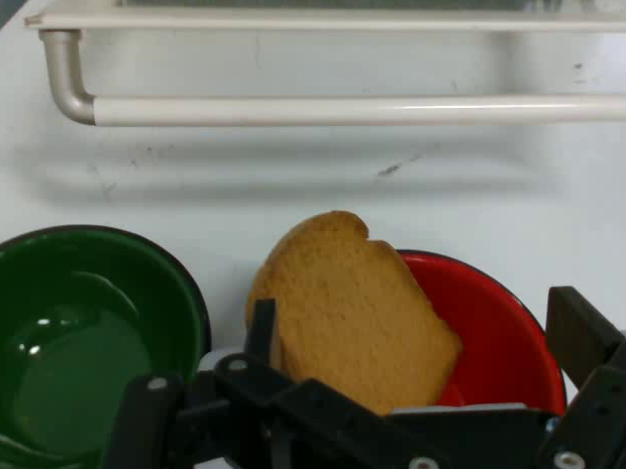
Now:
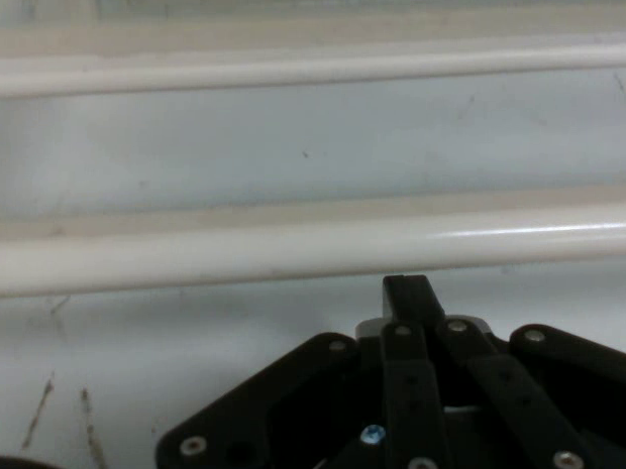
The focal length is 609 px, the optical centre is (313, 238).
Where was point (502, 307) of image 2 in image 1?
[374, 202]
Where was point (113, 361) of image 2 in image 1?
[144, 222]
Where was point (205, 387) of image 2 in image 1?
[199, 237]
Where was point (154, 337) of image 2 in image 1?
[169, 211]
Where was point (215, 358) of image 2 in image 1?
[205, 223]
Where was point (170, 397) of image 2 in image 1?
[178, 241]
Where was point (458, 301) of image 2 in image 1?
[349, 198]
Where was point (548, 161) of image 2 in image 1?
[410, 130]
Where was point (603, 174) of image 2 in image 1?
[440, 138]
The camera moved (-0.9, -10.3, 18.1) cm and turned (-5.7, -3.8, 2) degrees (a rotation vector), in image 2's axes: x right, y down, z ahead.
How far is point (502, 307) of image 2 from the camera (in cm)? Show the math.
Match in image 1: (374, 202)
Lens distortion: small
Without the rotation = (374, 202) rotated by (5.7, 3.8, -2) degrees = (414, 137)
Shift in y = 137 - 307 = -170 px
Pixels from centre = 137 - 238 = -101 px
Depth = (focal length · move down - pixels from centre · move ahead) / shift = (609 · (-10.3) - (-101) · 18.1) / (-170) = (-6272.7 - (-1828.1)) / (-170) = -4444.6 / (-170) = 26.1 cm
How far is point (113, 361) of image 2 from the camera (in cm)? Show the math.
Match in image 1: (144, 222)
Lens distortion: small
Without the rotation = (144, 222) rotated by (5.7, 3.8, -2) degrees = (184, 167)
Shift in y = 167 - 361 = -194 px
Pixels from centre = 167 - 238 = -71 px
Depth = (focal length · move down - pixels from centre · move ahead) / shift = (609 · (-10.3) - (-71) · 18.1) / (-194) = (-6272.7 - (-1285.1)) / (-194) = -4987.6 / (-194) = 25.7 cm
